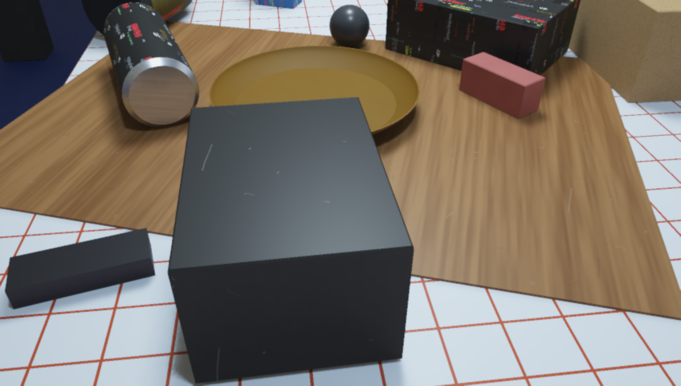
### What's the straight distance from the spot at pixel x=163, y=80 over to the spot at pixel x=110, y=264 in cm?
15.7

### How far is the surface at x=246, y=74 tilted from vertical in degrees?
54

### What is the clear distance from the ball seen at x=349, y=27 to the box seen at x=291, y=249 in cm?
21.9

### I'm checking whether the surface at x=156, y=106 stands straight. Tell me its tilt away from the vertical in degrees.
0

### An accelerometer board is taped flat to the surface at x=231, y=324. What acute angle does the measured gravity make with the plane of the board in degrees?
0

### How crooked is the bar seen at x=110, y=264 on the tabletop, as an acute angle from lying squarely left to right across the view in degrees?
20

